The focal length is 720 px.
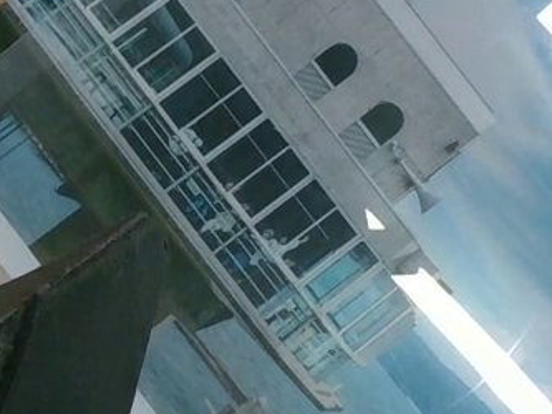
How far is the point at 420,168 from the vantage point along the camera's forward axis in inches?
13.12

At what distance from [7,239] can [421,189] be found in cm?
19.4

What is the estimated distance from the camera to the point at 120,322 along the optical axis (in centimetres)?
12.8

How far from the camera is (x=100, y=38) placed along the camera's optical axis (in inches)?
13.46

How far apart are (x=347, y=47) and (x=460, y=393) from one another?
0.171 meters

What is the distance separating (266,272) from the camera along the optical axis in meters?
0.341

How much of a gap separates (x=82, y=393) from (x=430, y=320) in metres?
0.246

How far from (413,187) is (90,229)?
0.151 metres

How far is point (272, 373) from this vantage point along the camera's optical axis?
344mm

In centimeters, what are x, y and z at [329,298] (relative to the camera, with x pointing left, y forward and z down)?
(-2.6, 34.0, 4.2)

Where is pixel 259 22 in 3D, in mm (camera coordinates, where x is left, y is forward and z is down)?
(7, 335, -87)

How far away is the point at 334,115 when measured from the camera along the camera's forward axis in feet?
1.099

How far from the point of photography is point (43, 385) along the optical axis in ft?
0.330

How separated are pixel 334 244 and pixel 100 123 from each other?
4.83 inches

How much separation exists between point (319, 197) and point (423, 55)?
0.084 metres

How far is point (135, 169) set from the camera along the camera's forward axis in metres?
0.344

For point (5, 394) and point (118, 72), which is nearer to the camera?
point (5, 394)

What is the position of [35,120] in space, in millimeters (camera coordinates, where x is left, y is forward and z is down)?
(110, 346, -41)

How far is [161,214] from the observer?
0.344 metres

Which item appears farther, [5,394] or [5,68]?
[5,68]

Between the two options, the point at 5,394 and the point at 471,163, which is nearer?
the point at 5,394
